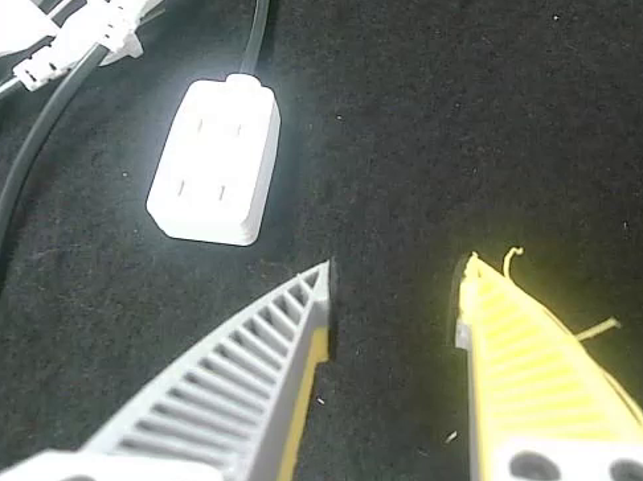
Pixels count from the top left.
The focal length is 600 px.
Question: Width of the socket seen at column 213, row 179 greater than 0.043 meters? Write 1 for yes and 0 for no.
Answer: 0

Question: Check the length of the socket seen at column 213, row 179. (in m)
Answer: Approx. 0.056 meters.

